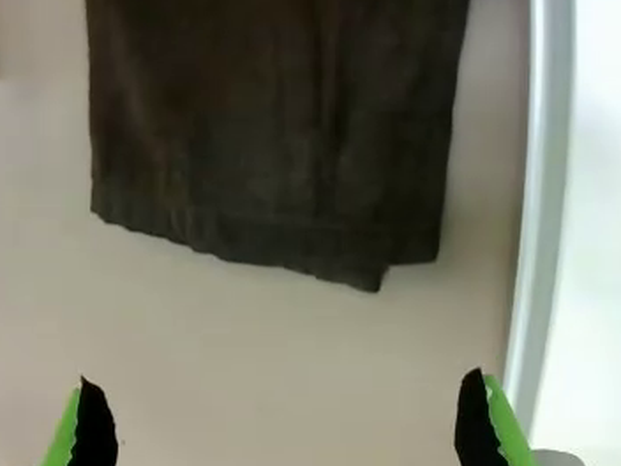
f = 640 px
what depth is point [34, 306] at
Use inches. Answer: Roughly 14 in.
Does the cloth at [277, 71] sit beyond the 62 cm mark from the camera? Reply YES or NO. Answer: NO
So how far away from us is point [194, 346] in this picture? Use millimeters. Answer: Its depth is about 328 mm.
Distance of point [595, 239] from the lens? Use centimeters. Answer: Looks like 24 cm.
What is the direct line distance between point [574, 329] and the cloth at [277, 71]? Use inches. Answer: roughly 6 in
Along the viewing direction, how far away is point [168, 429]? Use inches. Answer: The camera is 14 in from point [168, 429].
